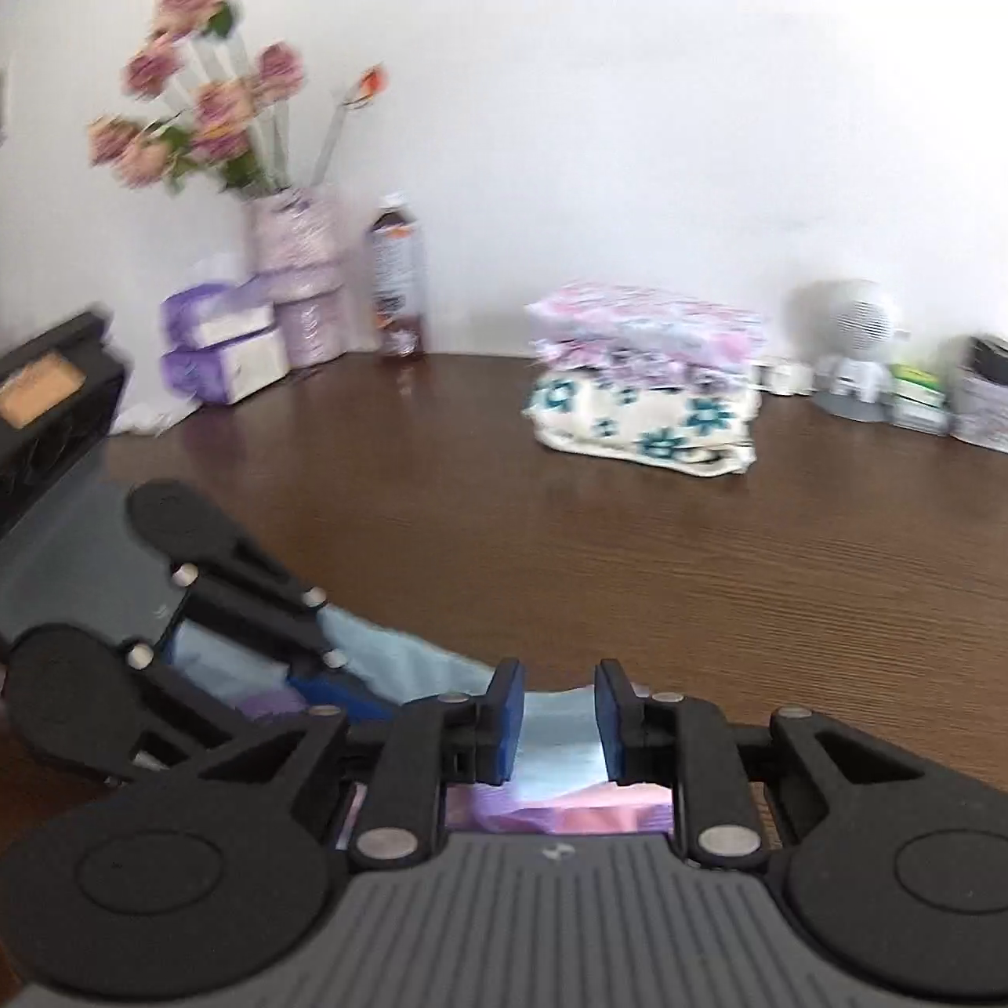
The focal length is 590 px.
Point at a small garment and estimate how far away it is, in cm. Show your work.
Pixel: (680, 429)
Endpoints: (525, 414), (748, 432)
Size in the image = sqrt((748 - 525)^2 + (432 - 414)^2) = 224 px
True size: about 16.9 cm
Depth = focal length * true size / size in the image = 590 * 16.9 / 224 = 44.5 cm
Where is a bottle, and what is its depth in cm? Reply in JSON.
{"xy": [393, 235], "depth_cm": 60.5}
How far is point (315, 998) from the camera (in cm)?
3.1
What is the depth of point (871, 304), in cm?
46.1
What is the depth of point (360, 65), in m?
0.55
